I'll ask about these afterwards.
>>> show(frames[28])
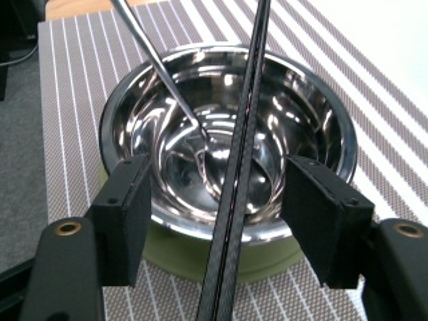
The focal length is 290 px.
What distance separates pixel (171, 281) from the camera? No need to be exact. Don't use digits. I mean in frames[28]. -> sixteen centimetres
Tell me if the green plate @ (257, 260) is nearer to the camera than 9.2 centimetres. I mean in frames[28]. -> nope
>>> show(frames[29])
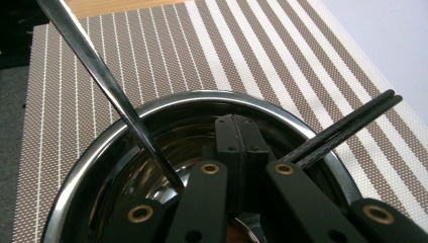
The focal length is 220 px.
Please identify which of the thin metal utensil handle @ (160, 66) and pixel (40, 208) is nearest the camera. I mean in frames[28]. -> the thin metal utensil handle @ (160, 66)
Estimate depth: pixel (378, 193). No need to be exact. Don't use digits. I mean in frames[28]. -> twenty centimetres
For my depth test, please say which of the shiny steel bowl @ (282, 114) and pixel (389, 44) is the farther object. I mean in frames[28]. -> pixel (389, 44)
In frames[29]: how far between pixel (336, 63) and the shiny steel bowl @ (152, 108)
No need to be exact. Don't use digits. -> eighteen centimetres
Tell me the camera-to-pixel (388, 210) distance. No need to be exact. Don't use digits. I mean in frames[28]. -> nineteen centimetres
